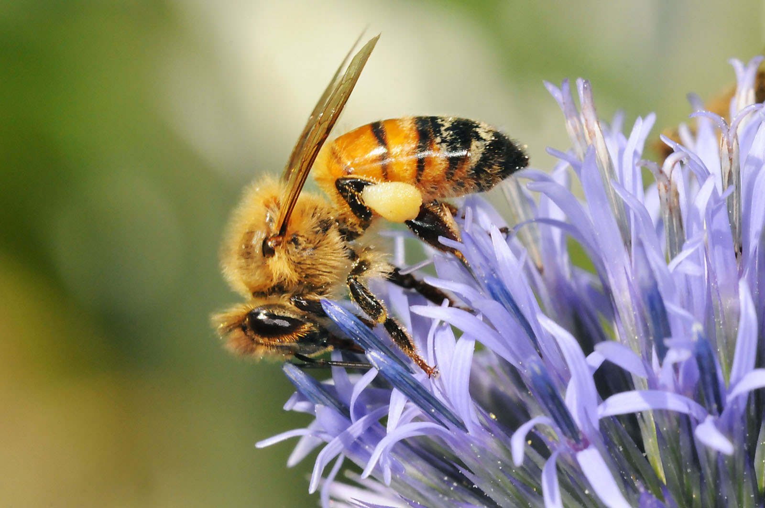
Let me know the depth of the honeybee seen at [332, 230].
A. 0.193 m
B. 0.111 m
C. 0.036 m
D. 0.063 m
-> C. 0.036 m
